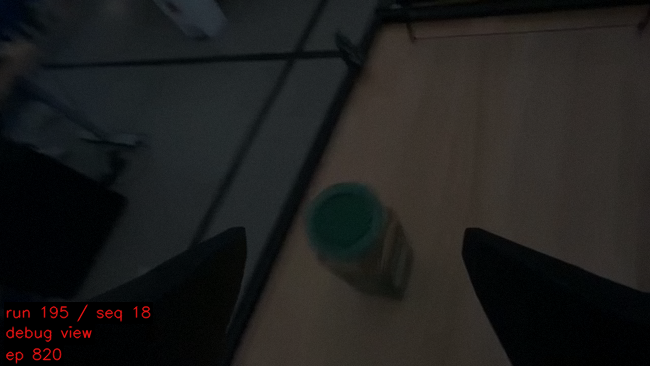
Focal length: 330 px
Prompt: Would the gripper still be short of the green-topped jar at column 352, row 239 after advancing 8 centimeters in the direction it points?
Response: No

